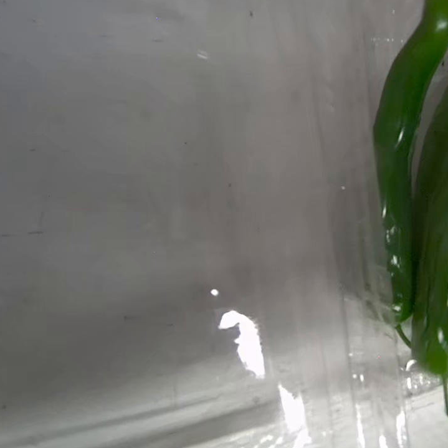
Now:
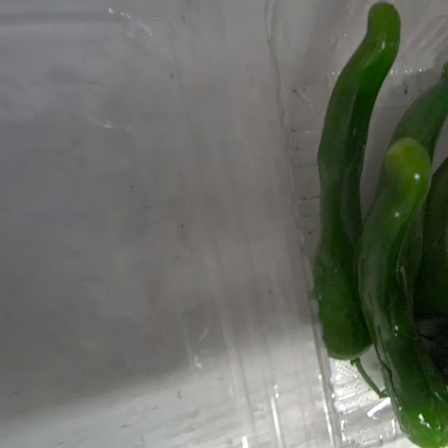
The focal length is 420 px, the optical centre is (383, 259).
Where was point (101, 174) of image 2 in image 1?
[168, 130]
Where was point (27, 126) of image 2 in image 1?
[104, 77]
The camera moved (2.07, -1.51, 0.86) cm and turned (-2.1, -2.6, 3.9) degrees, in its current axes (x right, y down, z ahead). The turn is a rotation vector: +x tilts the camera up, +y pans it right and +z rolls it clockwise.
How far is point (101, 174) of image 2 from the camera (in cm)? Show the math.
Match in image 1: (168, 130)
Lens distortion: small, but non-square pixels can throw off triangulation
Depth by eye ≈ 13.0 cm
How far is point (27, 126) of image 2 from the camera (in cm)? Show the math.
Match in image 1: (104, 77)
Lens distortion: small, but non-square pixels can throw off triangulation
Depth by eye ≈ 12.3 cm
